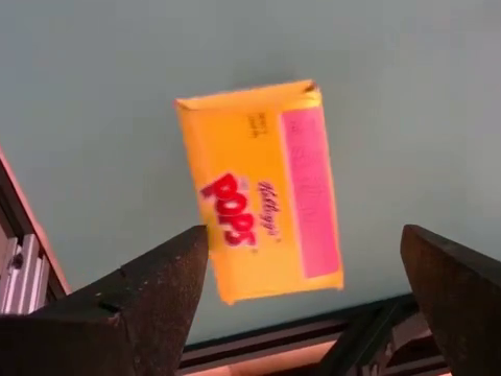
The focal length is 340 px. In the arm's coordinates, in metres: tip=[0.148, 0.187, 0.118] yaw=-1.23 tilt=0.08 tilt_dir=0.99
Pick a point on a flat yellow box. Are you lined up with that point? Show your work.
Flat yellow box: pixel (266, 188)
Where the gripper would land: (317, 243)
Offset right in the image ~ -0.015 m
Offset up in the image ~ 0.019 m
Image right, in the arm's axes = (cos(yaw), sin(yaw)) = (cos(-1.23), sin(-1.23)) = (0.334, -0.942)
Image up, in the arm's axes = (-sin(yaw), cos(yaw)) = (0.942, 0.334)
Move = offset right * image right + offset up * image up = -0.015 * (0.334, -0.942) + 0.019 * (0.942, 0.334) = (0.013, 0.020) m
Goal = tip + move = (0.148, 0.187) + (0.013, 0.020) = (0.161, 0.207) m
Distance to move = sqrt(0.013**2 + 0.020**2) = 0.024 m
Lined up (within 0.02 m)? 0.024 >= 0.02, so no
